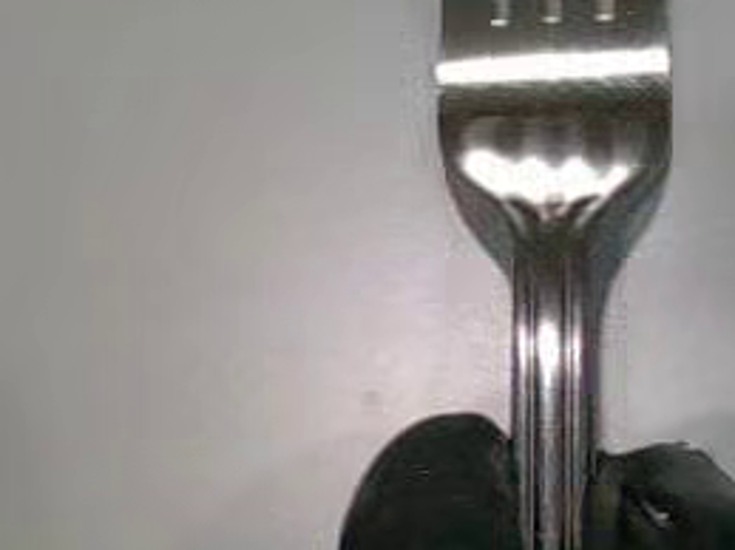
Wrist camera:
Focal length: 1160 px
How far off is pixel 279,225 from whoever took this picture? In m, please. about 0.124 meters
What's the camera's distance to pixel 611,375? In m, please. about 0.107 meters
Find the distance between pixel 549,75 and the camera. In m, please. about 0.110 meters
